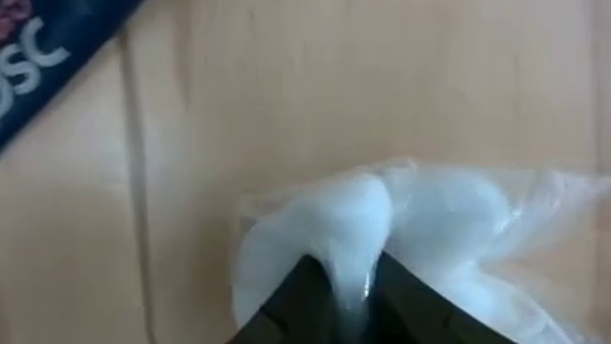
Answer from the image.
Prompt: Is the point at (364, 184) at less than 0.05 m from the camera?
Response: No.

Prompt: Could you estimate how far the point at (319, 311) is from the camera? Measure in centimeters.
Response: Roughly 7.4 cm.

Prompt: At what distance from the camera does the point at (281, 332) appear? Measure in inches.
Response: The depth is 2.6 in.

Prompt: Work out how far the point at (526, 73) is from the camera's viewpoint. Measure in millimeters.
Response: That's 125 mm.

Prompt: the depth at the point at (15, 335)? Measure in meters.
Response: Its depth is about 0.112 m.

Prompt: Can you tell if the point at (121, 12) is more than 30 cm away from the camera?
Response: No.

